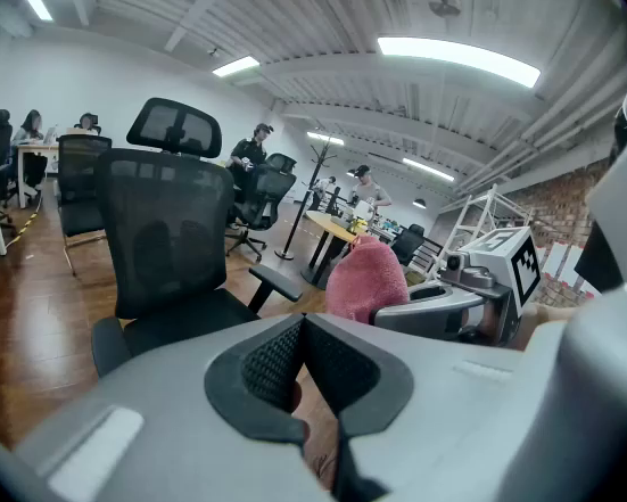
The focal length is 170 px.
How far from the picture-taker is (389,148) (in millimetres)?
4393

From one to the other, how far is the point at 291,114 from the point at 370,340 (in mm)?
5250

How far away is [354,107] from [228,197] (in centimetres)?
383.6

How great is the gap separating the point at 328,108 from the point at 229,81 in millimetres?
2375

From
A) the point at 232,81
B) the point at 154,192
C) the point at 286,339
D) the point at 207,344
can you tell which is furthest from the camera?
the point at 232,81

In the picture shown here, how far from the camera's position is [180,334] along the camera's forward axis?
1.536ft

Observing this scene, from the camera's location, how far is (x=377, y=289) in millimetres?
156

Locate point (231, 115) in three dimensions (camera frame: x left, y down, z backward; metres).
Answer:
(1.855, -3.109, -3.001)

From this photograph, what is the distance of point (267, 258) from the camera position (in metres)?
2.12

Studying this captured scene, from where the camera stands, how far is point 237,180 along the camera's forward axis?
180.6cm

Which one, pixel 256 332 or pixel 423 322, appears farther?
pixel 423 322

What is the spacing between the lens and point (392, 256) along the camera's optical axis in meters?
0.17

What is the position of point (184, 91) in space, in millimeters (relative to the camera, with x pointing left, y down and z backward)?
(2427, -3024, -1951)

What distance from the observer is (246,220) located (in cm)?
166.4

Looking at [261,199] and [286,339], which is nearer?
[286,339]

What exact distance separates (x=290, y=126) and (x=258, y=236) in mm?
3783

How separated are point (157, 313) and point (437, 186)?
21.340 ft

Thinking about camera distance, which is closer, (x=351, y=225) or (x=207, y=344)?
(x=207, y=344)

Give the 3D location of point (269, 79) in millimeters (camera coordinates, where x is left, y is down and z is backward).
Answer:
(820, -3390, -2381)

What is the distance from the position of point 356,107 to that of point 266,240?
10.919 feet

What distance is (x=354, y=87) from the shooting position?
2229mm

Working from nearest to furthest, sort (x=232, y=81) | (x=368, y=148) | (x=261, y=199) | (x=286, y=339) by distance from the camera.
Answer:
(x=286, y=339) < (x=261, y=199) < (x=232, y=81) < (x=368, y=148)

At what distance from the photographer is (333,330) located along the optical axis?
0.293 ft
